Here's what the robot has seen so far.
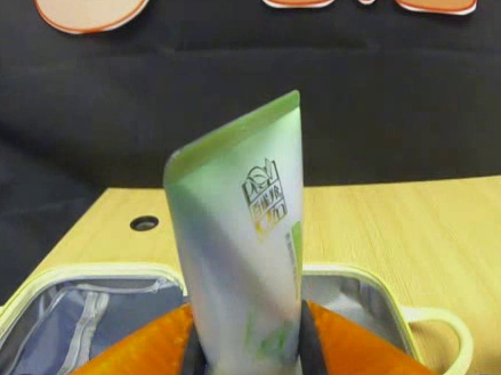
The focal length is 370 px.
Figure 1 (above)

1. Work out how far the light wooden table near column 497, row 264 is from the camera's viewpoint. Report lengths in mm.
483
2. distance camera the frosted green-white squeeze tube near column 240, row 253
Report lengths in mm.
96
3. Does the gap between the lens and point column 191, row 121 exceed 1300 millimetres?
no
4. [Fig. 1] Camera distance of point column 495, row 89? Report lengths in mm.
573
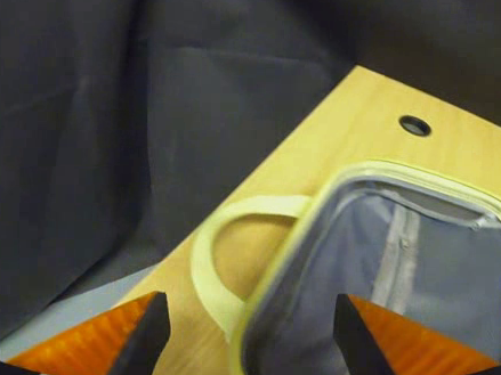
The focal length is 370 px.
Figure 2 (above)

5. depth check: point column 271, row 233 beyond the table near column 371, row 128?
no
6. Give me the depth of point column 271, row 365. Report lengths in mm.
231
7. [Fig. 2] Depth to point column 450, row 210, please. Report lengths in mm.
363
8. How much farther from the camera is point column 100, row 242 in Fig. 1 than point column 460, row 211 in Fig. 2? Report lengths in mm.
272
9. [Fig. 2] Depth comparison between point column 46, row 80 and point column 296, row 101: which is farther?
point column 296, row 101
